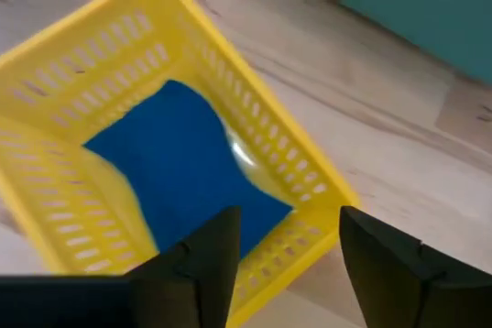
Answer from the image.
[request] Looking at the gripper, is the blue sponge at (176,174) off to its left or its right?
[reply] left
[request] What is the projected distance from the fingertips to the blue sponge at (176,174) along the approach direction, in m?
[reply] 0.064 metres
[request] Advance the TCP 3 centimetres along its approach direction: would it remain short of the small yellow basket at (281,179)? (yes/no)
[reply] yes
